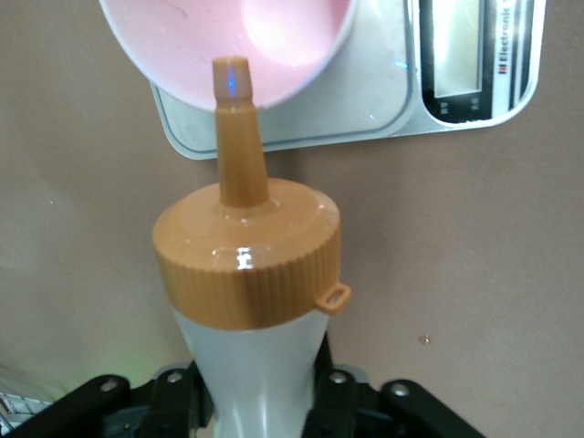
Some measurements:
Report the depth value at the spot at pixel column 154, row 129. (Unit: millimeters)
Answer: 258 mm
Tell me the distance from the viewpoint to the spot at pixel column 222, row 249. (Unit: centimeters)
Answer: 8.6 cm
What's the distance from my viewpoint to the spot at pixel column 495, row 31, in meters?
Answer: 0.161 m
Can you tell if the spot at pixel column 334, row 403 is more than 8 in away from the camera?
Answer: no
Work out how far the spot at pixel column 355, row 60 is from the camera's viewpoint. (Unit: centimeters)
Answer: 16.9 cm
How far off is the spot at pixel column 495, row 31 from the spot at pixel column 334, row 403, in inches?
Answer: 6.8 in
